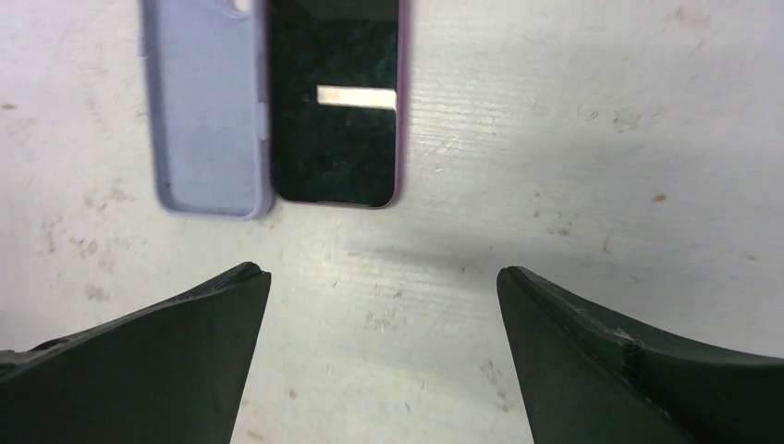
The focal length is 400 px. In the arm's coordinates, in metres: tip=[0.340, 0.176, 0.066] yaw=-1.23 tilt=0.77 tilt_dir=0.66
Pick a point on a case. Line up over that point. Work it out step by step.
Case: pixel (206, 121)
Where the gripper would land: (415, 240)
Offset right in the image ≈ -0.121 m
Offset up in the image ≈ 0.062 m
Image right, in the arm's axes = (cos(yaw), sin(yaw)) = (cos(-1.23), sin(-1.23)) = (0.334, -0.942)
Image up, in the arm's axes = (-sin(yaw), cos(yaw)) = (0.942, 0.334)
Move = offset right × image right + offset up × image up = -0.121 × (0.334, -0.942) + 0.062 × (0.942, 0.334) = (0.018, 0.135) m
Target = tip + move = (0.340, 0.176) + (0.018, 0.135) = (0.358, 0.311) m
Distance to move = √(0.018² + 0.135²) = 0.136 m
Lined up to begin with (within 0.02 m)? 0.136 ≥ 0.02, so no
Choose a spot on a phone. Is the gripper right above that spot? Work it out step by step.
Phone: pixel (336, 111)
Where the gripper would land: (415, 240)
Offset right in the image ≈ -0.040 m
Offset up in the image ≈ 0.064 m
Image right, in the arm's axes = (cos(yaw), sin(yaw)) = (cos(-1.23), sin(-1.23)) = (0.334, -0.942)
Image up, in the arm's axes = (-sin(yaw), cos(yaw)) = (0.942, 0.334)
Move = offset right × image right + offset up × image up = -0.040 × (0.334, -0.942) + 0.064 × (0.942, 0.334) = (0.047, 0.059) m
Target = tip + move = (0.340, 0.176) + (0.047, 0.059) = (0.387, 0.235) m
Distance to move = √(0.047² + 0.059²) = 0.075 m
Lined up (within 0.02 m)? 0.075 ≥ 0.02, so no
